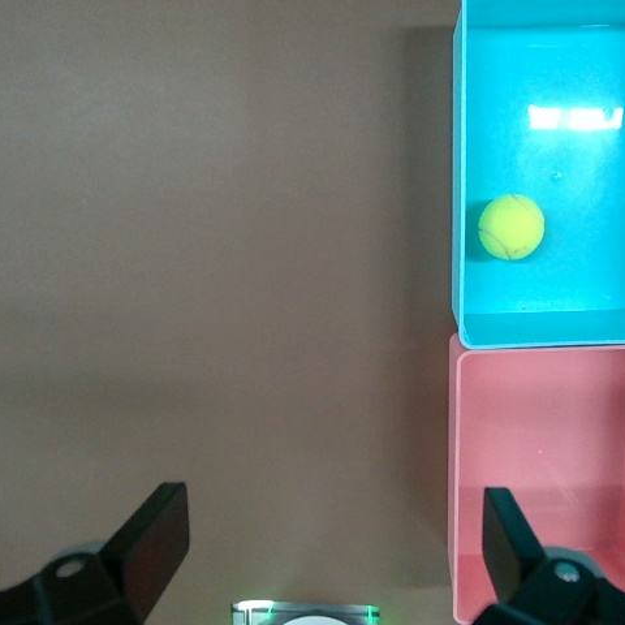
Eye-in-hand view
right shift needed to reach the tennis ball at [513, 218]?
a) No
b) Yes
b)
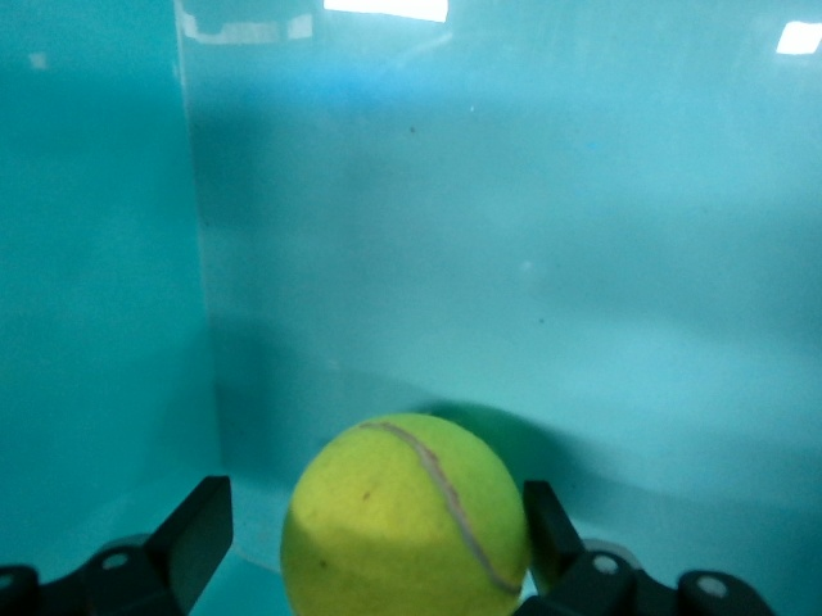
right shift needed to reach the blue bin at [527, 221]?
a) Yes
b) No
a)
